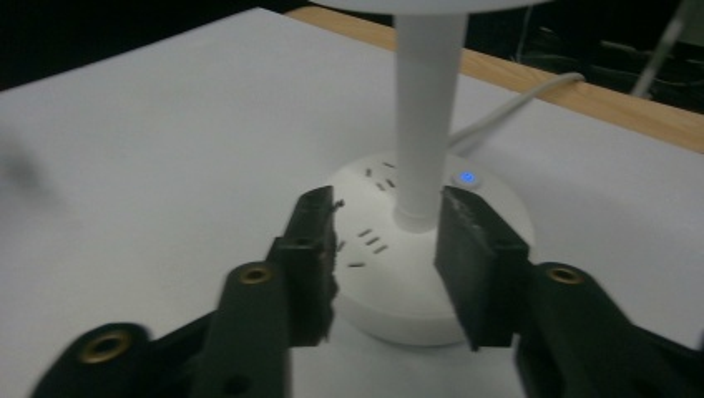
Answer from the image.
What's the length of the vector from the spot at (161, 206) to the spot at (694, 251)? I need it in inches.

12.6 in

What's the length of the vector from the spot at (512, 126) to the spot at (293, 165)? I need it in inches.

6.9 in

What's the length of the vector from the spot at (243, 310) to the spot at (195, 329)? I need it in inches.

0.5 in

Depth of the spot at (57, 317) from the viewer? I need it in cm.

18.8 cm

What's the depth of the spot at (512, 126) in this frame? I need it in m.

0.286 m

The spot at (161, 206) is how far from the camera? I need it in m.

0.243 m

